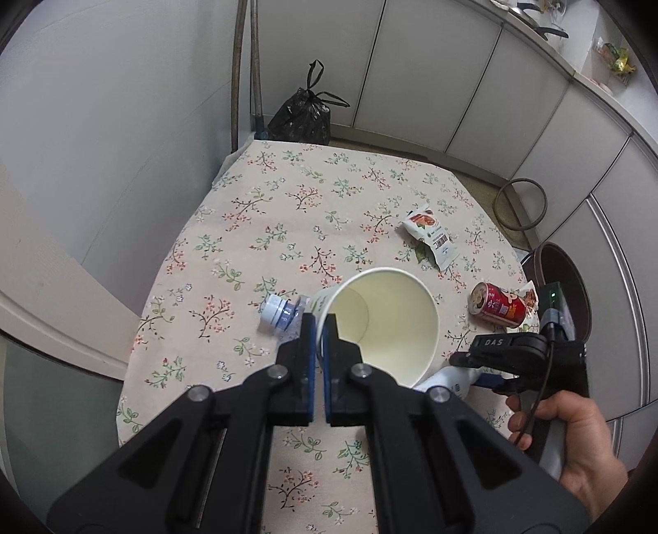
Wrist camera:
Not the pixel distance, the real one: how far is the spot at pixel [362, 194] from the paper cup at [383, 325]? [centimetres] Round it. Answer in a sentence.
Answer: The distance is about 28 centimeters.
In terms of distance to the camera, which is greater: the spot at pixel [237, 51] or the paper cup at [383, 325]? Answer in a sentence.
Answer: It would be the spot at pixel [237, 51].
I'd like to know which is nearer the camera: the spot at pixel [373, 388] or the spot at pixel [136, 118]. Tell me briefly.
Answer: Going with the spot at pixel [373, 388].
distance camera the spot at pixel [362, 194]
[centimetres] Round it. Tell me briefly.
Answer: Somewhere near 39 centimeters.
